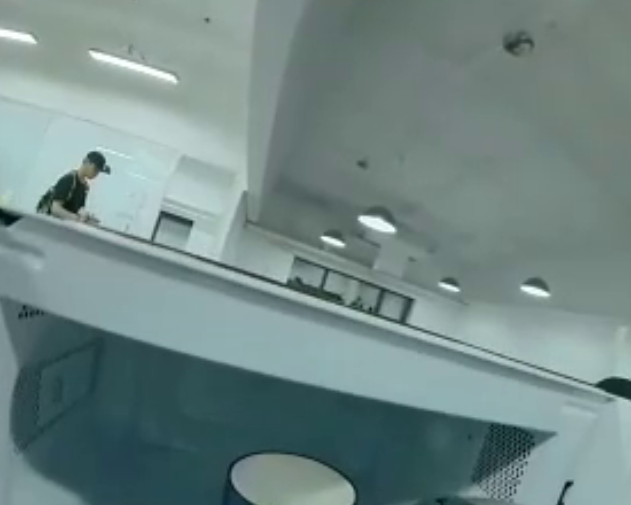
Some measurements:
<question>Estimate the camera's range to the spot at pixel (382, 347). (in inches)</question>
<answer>5.4 inches</answer>
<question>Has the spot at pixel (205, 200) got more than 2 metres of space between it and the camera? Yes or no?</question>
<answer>yes</answer>
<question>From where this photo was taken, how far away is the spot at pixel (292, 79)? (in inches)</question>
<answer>97.8 inches</answer>
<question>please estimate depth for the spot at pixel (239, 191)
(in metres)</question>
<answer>5.094 metres</answer>
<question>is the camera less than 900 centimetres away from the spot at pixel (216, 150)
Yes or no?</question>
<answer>yes</answer>
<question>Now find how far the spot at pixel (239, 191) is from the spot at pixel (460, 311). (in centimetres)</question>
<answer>459.1 centimetres</answer>
